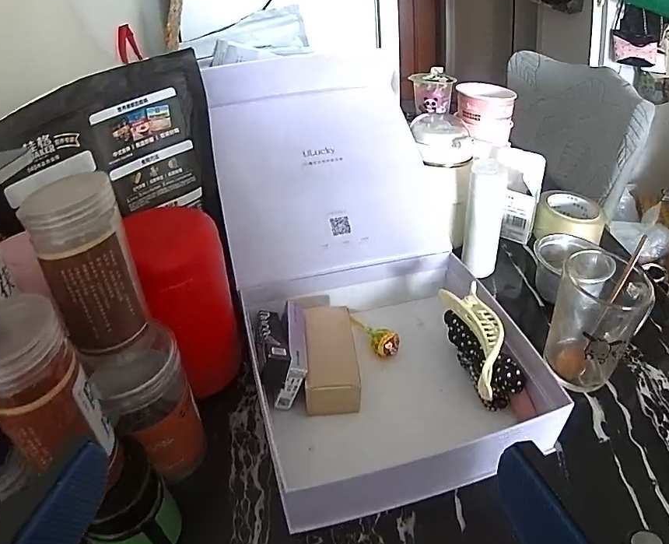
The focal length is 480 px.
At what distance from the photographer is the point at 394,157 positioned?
1.689 ft

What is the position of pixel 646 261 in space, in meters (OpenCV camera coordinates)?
(1.287, -0.062, 1.669)

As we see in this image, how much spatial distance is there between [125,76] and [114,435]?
308 millimetres

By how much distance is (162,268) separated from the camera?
329mm

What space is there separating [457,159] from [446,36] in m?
3.565

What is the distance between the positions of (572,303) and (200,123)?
0.373 m

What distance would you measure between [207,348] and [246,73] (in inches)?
11.85

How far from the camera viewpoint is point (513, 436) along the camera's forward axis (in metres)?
0.308

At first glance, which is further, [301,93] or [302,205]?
[301,93]

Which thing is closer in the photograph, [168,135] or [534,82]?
[168,135]

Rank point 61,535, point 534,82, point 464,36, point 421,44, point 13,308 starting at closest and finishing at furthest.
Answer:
point 61,535 → point 13,308 → point 534,82 → point 464,36 → point 421,44

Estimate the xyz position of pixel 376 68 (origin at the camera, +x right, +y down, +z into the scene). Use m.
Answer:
(0.053, -0.241, 0.531)

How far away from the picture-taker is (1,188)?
0.324 m

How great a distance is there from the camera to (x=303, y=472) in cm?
34.2

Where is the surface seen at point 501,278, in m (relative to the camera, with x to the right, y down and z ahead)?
(0.201, 0.006, 0.551)

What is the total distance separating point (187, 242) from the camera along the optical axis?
348 millimetres

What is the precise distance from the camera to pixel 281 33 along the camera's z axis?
62.1 cm

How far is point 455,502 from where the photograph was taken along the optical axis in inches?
12.50

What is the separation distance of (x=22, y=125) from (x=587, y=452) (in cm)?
55.0

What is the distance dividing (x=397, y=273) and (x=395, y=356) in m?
0.089

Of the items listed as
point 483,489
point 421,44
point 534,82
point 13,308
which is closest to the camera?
point 13,308

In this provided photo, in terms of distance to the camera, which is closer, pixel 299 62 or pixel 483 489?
pixel 483 489

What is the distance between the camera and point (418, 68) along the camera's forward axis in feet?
12.378
